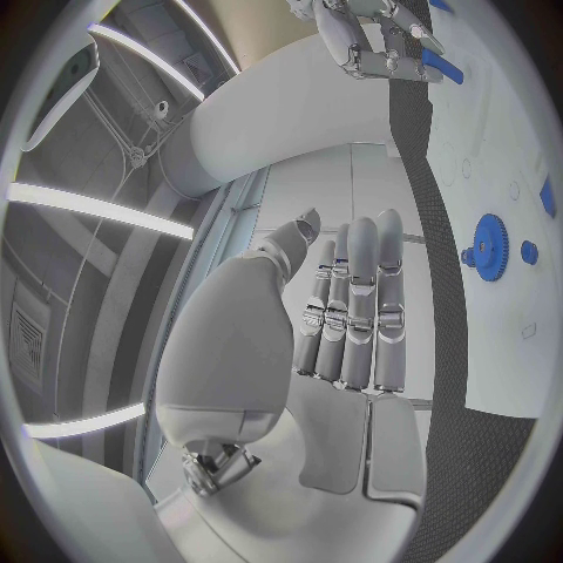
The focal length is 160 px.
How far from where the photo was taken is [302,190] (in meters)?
1.424

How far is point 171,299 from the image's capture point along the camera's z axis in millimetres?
1508

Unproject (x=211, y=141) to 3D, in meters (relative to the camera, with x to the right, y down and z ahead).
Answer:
(-0.676, -1.061, 1.177)

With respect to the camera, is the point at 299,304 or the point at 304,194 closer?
the point at 299,304

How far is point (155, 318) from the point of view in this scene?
145.3 centimetres

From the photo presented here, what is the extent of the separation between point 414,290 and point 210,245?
2254 millimetres

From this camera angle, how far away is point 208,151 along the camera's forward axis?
1.264 meters

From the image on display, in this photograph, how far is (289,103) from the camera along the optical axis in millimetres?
855

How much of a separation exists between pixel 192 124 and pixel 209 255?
1.299 m

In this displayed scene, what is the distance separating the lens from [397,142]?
441 mm

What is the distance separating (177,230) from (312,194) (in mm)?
1330

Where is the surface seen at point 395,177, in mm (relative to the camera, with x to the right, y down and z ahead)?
(1048, -791, 1152)

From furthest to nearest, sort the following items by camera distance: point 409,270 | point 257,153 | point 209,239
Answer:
point 209,239 > point 257,153 > point 409,270

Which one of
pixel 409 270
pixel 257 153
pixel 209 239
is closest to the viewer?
pixel 409 270

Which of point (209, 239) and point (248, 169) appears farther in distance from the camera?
point (209, 239)

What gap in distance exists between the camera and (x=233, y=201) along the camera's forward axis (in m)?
2.399

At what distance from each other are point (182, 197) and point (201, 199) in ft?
1.118

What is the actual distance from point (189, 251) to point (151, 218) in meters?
0.677

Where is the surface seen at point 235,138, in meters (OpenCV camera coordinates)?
(-0.431, -1.018, 1.150)

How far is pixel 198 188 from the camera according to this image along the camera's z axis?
67.20 inches

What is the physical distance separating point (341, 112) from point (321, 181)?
1.974 feet

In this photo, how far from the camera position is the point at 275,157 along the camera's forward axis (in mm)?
1279

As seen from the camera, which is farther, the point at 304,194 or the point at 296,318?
the point at 304,194
